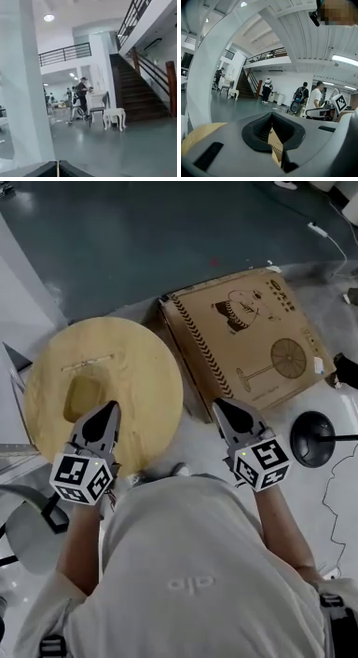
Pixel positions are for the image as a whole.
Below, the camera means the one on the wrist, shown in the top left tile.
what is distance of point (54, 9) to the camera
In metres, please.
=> 6.318
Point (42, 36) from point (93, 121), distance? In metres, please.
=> 5.688
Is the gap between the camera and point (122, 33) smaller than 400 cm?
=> No
